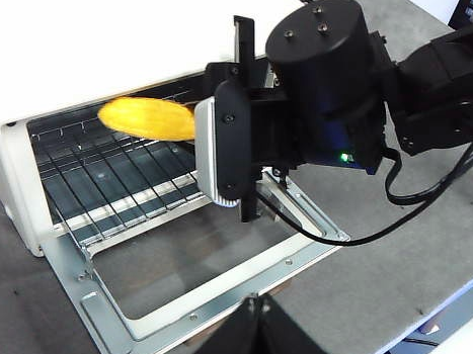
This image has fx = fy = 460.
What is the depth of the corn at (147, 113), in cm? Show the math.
Actual size ≈ 3.2 cm
Edge pixels: (144, 138), (149, 98)
Size in pixels = sqrt((149 - 144)^2 + (138 - 98)^2) = 40 px
Depth = focal length * actual size / size in pixels = 460 * 3.2 / 40 = 36.8 cm
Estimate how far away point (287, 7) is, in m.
0.495
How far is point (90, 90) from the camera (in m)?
0.359
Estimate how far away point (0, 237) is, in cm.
49.0
